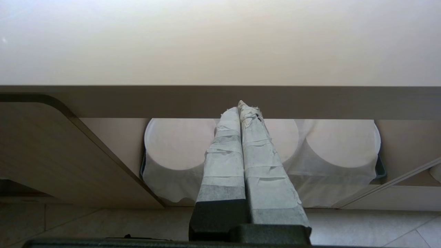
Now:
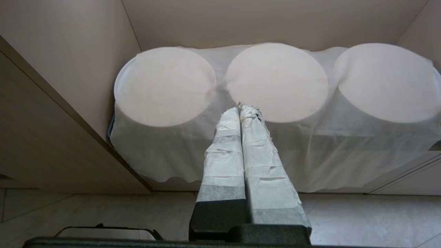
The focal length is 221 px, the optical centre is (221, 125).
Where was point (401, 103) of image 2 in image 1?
[349, 151]
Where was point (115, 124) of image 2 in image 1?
[146, 167]
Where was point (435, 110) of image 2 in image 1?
[372, 157]
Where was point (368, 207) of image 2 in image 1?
[339, 219]
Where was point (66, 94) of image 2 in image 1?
[121, 156]
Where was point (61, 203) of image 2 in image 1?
[91, 216]
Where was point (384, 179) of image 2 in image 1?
[347, 199]
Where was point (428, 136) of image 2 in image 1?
[368, 175]
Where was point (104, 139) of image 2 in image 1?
[138, 176]
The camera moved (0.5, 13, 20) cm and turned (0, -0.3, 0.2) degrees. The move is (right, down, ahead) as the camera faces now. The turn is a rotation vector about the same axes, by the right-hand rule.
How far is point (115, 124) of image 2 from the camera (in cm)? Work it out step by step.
In image 1: (146, 167)
Lens distortion: small
Corrected for the turn = (146, 167) rotated by (0, 0.3, -0.2) degrees = (147, 167)
Disparity in y = 167 - 124 = 43 px
Pixels from centre = 167 - 125 = 42 px
Depth = (focal length * move down - pixels from centre * move ahead) / disparity = (221 * 13 - 42 * 20) / 43 = (2873 - 840) / 43 = 2033 / 43 = 47.3 cm
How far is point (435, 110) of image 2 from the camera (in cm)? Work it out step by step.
In image 1: (372, 157)
Lens distortion: small
Corrected for the turn = (372, 157) rotated by (0, 0.3, -0.2) degrees = (374, 157)
Disparity in x = 374 - 435 = -61 px
Pixels from centre = 374 - 221 = 153 px
Depth = (focal length * move right - pixels from centre * move ahead) / disparity = (221 * 0.5 - 153 * 20) / (-61) = (110.5 - 3060) / (-61) = -2949.5 / (-61) = 48.4 cm
